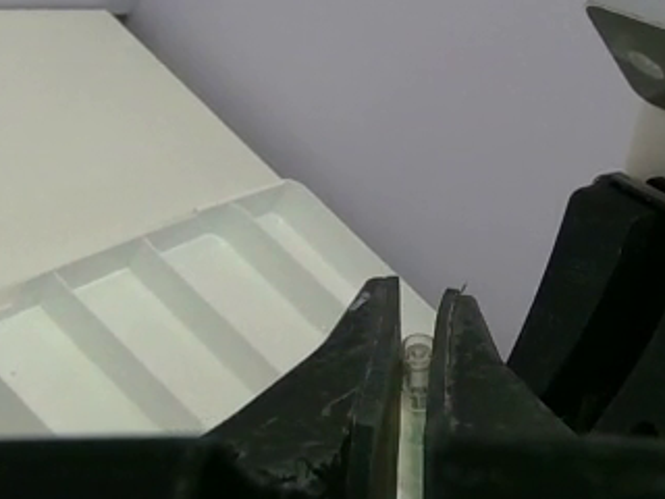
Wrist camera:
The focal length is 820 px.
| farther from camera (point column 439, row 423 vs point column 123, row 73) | point column 123, row 73 |
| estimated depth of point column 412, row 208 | 0.811 m |
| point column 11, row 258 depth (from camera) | 0.572 m |
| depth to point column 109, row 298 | 0.586 m |
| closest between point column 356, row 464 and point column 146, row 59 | point column 356, row 464 |
